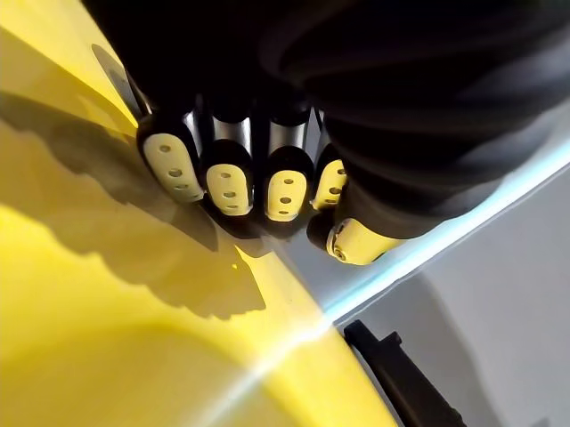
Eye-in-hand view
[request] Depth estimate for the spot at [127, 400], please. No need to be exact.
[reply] Around 50 millimetres.
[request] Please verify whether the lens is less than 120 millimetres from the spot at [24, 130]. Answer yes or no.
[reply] Yes.
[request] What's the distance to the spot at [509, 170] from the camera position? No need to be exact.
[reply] Around 58 millimetres.
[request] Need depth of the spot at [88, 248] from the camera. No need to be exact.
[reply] Around 71 millimetres.
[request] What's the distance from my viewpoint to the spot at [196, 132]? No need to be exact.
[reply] Around 98 millimetres.
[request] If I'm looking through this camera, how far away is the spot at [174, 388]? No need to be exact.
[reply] Around 56 millimetres.
